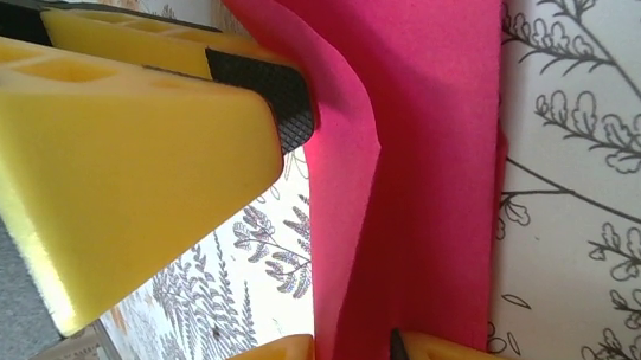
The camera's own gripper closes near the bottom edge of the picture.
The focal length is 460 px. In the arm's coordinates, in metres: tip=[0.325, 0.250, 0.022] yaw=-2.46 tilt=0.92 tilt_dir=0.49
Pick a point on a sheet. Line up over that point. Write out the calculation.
Sheet: at (418, 36)
Where the gripper would land: (371, 345)
Offset right in the image ≈ 0.009 m
Offset up in the image ≈ 0.061 m
Image right, in the arm's axes = (cos(yaw), sin(yaw)) = (cos(-2.46), sin(-2.46)) = (-0.777, -0.630)
Image up, in the arm's axes = (-sin(yaw), cos(yaw)) = (0.630, -0.777)
Move = offset right × image right + offset up × image up = 0.009 × (-0.777, -0.630) + 0.061 × (0.630, -0.777) = (0.031, -0.053) m
New position = tip + move = (0.325, 0.250) + (0.031, -0.053) = (0.356, 0.197) m
Length of the move = √(0.031² + (-0.053)²) = 0.061 m
Lined up before the move (within 0.02 m)? 0.061 ≥ 0.02, so no
